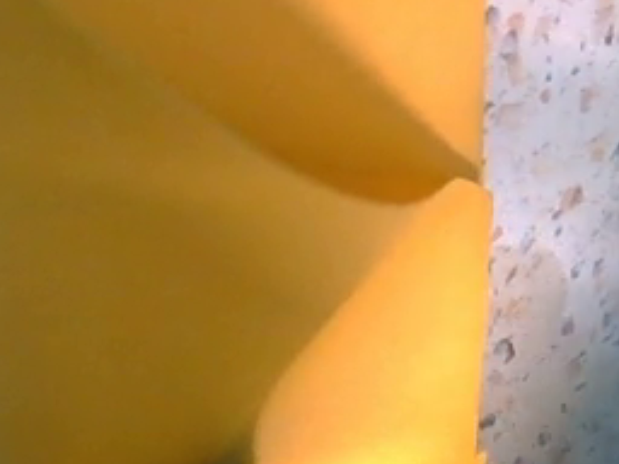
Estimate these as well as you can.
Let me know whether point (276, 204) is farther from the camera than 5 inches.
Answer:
No
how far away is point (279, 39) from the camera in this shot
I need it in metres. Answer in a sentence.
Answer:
In this image, the depth of point (279, 39) is roughly 0.072 metres.
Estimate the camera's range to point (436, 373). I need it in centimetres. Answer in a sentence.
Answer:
The camera is separated from point (436, 373) by 10.3 centimetres.
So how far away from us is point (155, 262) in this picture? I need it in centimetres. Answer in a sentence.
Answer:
Seen from the camera, point (155, 262) lies at a depth of 7.3 centimetres.
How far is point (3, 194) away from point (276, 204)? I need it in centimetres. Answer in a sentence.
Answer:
The direct distance between point (3, 194) and point (276, 204) works out to 2.3 centimetres.
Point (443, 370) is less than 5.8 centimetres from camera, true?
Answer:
No
